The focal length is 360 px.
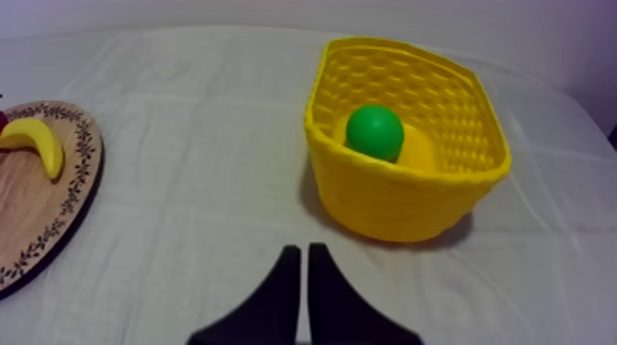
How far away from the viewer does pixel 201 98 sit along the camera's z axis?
43.3 centimetres

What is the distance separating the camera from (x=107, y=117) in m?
0.384

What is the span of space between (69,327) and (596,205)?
651 mm

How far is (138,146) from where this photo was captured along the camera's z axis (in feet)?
1.180

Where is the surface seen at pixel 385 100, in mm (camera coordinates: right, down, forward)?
(84, -94, 442)

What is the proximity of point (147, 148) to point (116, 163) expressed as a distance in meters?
0.040

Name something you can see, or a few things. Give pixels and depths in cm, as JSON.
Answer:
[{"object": "green pear", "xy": [375, 131], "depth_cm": 32.7}, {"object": "yellow basket", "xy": [405, 206], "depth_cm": 26.8}, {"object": "round wooden board", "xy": [33, 206], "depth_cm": 27.6}]

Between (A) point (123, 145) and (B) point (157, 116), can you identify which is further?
(B) point (157, 116)

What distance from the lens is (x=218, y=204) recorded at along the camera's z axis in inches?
12.76

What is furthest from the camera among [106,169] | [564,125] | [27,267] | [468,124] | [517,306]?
[564,125]

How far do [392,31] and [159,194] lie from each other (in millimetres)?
501

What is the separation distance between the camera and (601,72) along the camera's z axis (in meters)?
0.642

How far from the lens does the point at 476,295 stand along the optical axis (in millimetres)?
293

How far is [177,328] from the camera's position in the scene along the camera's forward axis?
9.31 inches

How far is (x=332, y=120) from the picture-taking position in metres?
0.416

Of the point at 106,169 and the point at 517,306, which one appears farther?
the point at 106,169

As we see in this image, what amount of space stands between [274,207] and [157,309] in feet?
0.469

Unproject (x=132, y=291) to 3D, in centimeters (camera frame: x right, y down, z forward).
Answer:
(-15.0, 9.4, 24.8)
